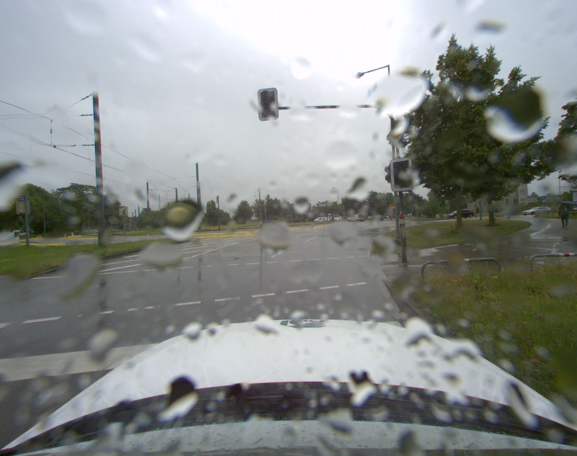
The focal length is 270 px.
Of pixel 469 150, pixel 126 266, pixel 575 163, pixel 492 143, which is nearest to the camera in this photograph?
pixel 126 266

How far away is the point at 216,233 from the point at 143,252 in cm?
1359

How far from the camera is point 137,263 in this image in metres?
9.76

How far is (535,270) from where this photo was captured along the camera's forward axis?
495 cm

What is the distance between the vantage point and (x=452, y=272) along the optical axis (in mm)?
4956

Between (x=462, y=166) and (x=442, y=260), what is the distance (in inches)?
540

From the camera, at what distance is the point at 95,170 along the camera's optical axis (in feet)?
48.4

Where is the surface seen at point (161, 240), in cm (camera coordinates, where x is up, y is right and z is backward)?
(-74, -817, -1797)

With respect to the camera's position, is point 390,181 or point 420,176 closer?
point 390,181

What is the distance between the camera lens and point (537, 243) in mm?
10197

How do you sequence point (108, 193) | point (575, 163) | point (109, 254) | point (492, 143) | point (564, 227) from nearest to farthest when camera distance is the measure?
point (109, 254) < point (492, 143) < point (564, 227) < point (575, 163) < point (108, 193)

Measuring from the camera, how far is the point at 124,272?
8.20 metres

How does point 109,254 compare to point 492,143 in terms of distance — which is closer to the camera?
point 109,254

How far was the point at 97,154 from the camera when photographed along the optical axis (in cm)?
1483

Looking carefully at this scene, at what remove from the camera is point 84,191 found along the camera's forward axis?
245 ft

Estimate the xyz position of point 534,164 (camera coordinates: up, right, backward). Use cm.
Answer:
(511, 2000, -2108)

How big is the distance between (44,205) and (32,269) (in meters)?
80.8

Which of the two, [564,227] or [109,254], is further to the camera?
[564,227]

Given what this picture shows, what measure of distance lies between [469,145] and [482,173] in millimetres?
2622

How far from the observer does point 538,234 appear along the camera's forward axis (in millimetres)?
13893

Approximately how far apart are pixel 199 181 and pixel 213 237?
646 inches

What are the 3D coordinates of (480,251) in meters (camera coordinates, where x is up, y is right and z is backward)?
(-0.79, 6.55, -9.05)

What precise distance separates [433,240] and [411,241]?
1282 millimetres
